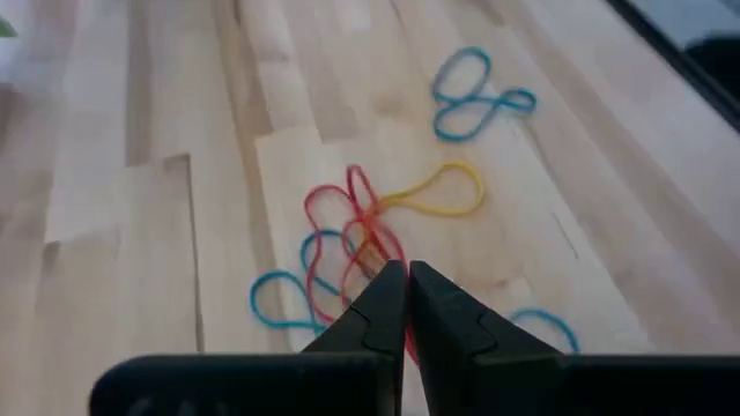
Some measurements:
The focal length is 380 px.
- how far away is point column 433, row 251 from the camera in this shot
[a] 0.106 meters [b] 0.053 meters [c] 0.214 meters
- [c] 0.214 meters
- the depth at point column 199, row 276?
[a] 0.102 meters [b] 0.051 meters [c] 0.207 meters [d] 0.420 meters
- [c] 0.207 meters
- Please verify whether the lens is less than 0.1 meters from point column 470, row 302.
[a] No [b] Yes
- [b] Yes
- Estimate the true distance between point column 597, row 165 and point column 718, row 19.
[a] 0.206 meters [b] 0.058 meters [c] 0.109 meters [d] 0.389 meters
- [a] 0.206 meters
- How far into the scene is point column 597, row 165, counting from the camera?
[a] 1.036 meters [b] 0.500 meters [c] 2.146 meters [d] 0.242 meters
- [d] 0.242 meters
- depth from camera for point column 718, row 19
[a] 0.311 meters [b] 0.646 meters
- [a] 0.311 meters
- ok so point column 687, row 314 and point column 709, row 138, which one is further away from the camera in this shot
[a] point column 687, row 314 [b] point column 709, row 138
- [b] point column 709, row 138
